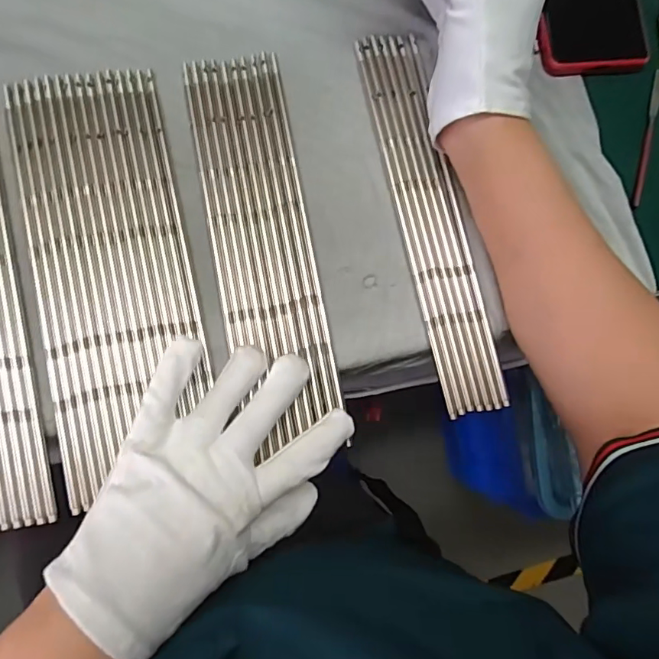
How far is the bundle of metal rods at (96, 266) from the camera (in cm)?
29.3
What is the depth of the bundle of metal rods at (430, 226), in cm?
31.9
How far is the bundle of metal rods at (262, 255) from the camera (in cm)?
30.5
